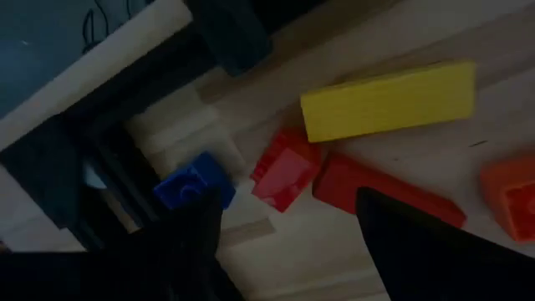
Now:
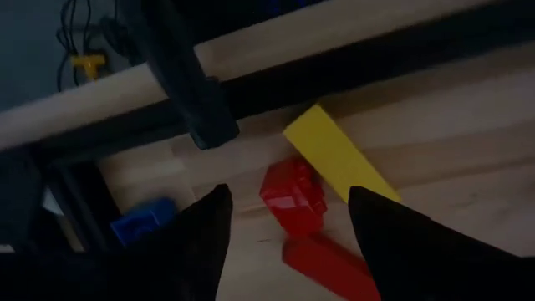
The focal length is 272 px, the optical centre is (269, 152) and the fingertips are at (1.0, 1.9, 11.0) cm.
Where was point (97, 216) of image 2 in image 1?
[139, 184]
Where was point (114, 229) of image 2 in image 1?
[158, 194]
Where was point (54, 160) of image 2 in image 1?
[86, 131]
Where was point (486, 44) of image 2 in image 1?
out of view
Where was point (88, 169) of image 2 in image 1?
[120, 137]
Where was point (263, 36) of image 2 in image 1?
out of view
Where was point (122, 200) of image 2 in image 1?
[160, 164]
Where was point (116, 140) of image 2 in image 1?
[138, 90]
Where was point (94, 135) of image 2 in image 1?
[115, 91]
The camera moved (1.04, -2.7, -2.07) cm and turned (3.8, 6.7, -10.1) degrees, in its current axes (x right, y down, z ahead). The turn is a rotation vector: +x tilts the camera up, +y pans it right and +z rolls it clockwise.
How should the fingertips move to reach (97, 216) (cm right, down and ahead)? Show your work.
Match in image 1: (139, 184)
Lens distortion: small
Without the rotation = (139, 184) rotated by (-3.8, -6.7, 10.1) degrees = (91, 177)
Parallax in y = 177 - 216 = -39 px
Pixels from centre = 177 - 152 = 25 px
Depth = (focal length * move down - pixels from centre * move ahead) / parallax = (272 * (-2.7) - 25 * (-2.07)) / (-39) = (-734.4 - (-51.75)) / (-39) = -682.65 / (-39) = 17.5 cm
Right of the camera = (x - centre x) * depth / focal length = (97 - 269) * 17.5 / 272 = -11.1 cm
Down from the camera = (y - centre y) * depth / focal length = (216 - 152) * 17.5 / 272 = 4.1 cm
From the fingertips = (right, down, depth) - fingertips = (-11.1, 4.1, 17.5) - (1.0, 1.9, 11.0) = (-12.1, 2.2, 6.5) cm
Between the fingers? no
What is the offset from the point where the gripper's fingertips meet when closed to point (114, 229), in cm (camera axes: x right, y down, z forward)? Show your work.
Match in image 1: (158, 194)
Lens distortion: small
Without the rotation = (158, 194) rotated by (-3.8, -6.7, 10.1) degrees = (110, 191)
Parallax in y = 191 - 229 = -38 px
Pixels from centre = 191 - 152 = 39 px
Depth = (focal length * move down - pixels from centre * move ahead) / parallax = (272 * (-2.7) - 39 * (-2.07)) / (-38) = (-734.4 - (-80.73)) / (-38) = -653.67 / (-38) = 17.2 cm
Right of the camera = (x - centre x) * depth / focal length = (114 - 269) * 17.2 / 272 = -9.8 cm
Down from the camera = (y - centre y) * depth / focal length = (229 - 152) * 17.2 / 272 = 4.9 cm
From the fingertips = (right, down, depth) - fingertips = (-9.8, 4.9, 17.2) - (1.0, 1.9, 11.0) = (-10.8, 3.0, 6.2) cm
Between the fingers? no
